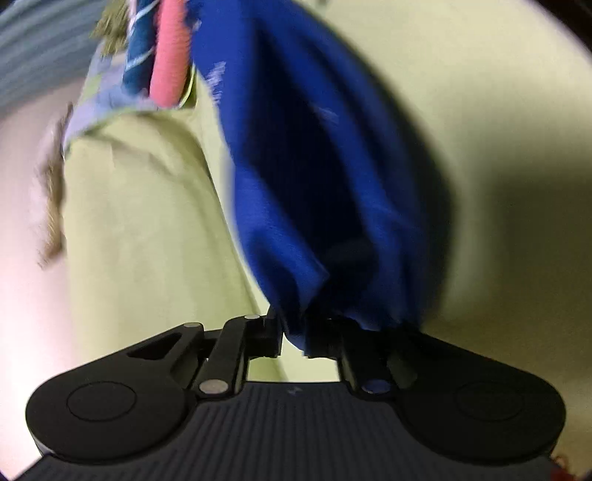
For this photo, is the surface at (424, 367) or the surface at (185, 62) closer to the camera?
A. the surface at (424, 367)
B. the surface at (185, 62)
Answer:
A
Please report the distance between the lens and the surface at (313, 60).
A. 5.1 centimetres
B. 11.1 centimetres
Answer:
B
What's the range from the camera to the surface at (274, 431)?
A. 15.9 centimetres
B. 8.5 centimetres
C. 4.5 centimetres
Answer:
C
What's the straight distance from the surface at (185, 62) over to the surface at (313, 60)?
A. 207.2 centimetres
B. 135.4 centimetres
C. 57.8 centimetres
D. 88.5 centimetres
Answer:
C
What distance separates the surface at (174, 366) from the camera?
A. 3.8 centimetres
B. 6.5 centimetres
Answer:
B
